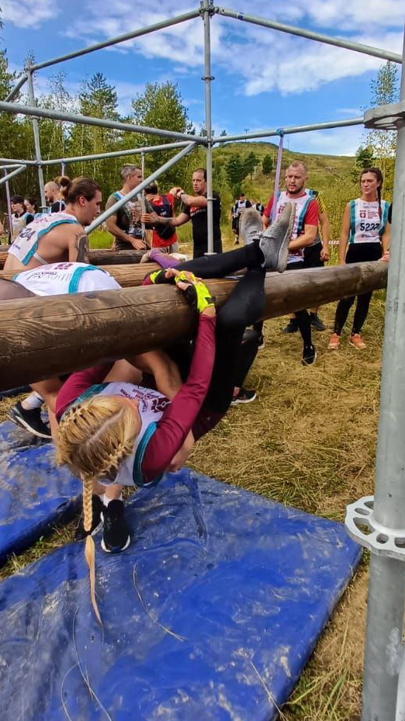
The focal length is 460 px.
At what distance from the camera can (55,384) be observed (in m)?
2.35

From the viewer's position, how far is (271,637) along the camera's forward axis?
5.57 feet

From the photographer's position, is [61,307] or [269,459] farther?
[269,459]

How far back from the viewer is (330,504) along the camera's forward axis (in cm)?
255

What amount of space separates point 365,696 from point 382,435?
2.01 feet

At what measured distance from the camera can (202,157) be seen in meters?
27.2

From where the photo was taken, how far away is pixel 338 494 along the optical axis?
2643 mm

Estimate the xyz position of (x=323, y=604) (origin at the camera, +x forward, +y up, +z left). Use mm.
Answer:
(1816, -930, -465)

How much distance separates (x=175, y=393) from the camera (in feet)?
6.97

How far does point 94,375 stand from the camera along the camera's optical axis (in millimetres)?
2013

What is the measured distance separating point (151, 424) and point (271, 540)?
3.01ft

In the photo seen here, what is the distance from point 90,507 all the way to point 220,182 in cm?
3913

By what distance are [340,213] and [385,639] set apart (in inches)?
376

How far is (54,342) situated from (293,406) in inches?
109

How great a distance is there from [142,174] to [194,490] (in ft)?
10.3

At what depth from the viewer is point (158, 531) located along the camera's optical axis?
231 centimetres

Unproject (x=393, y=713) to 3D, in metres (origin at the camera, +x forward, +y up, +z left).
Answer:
(1.02, -0.74, -0.41)

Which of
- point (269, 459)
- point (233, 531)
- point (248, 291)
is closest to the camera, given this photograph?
point (248, 291)

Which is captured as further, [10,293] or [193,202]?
[193,202]

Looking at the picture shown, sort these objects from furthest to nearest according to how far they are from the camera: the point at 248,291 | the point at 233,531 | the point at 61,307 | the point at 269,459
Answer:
1. the point at 269,459
2. the point at 233,531
3. the point at 248,291
4. the point at 61,307

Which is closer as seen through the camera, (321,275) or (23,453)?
(321,275)

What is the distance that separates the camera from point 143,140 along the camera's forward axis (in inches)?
1092

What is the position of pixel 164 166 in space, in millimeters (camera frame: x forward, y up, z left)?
(3663, 1588, 306)
